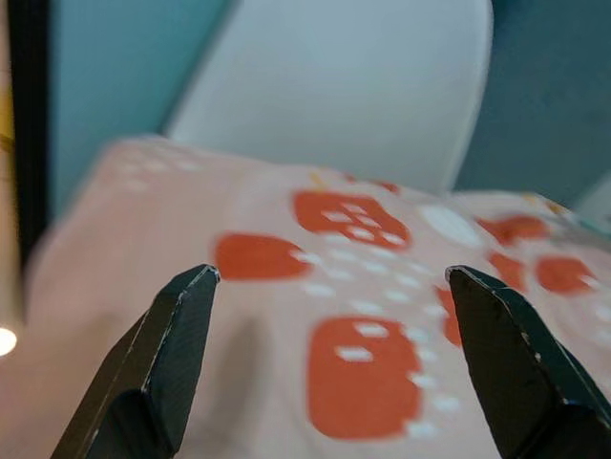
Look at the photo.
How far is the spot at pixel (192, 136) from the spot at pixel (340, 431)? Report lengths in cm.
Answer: 29.1
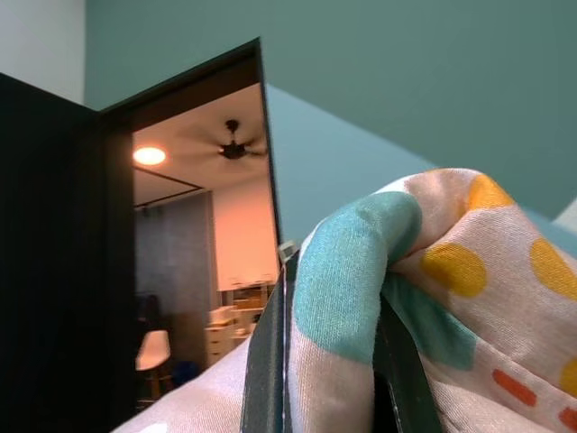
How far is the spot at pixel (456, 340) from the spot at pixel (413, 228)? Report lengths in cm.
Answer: 3.0
